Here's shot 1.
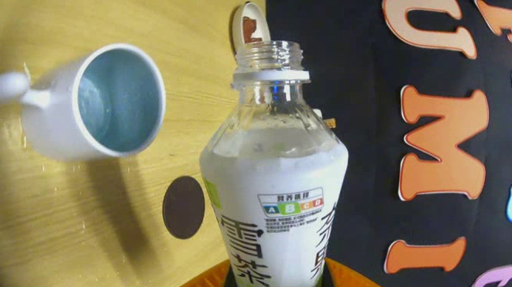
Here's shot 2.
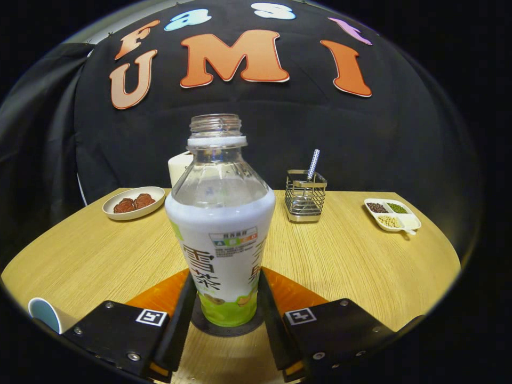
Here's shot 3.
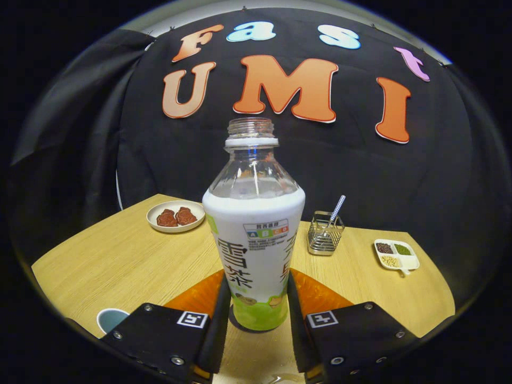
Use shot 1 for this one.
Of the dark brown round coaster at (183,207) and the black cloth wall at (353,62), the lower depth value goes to the dark brown round coaster.
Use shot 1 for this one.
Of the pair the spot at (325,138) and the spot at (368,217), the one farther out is the spot at (368,217).
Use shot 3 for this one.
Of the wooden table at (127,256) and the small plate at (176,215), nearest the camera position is the wooden table.
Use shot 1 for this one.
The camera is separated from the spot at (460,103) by 22.0 inches.
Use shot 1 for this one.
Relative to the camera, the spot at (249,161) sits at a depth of 3.1 inches.
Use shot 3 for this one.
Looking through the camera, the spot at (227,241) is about 3.4 inches away.
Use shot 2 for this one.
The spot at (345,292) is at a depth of 6.7 inches.
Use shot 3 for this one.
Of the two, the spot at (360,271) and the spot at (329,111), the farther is the spot at (329,111).
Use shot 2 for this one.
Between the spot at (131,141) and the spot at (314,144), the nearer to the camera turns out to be the spot at (314,144).
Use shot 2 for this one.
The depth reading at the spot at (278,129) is 19.1 inches.
